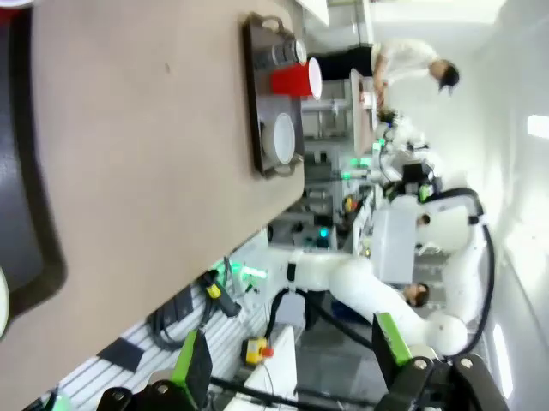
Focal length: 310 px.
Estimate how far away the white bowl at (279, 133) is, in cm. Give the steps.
Physical size ≈ 10.6 cm
Edges: (278, 116), (278, 162)
Size in pixels = 162 - 116 = 46 px
Distance from the camera = focal length × physical size / size in pixels = 310 × 10.6 / 46 = 71.4 cm
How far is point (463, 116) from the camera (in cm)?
339.9
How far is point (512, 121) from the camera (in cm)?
271.8
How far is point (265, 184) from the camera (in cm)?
76.6
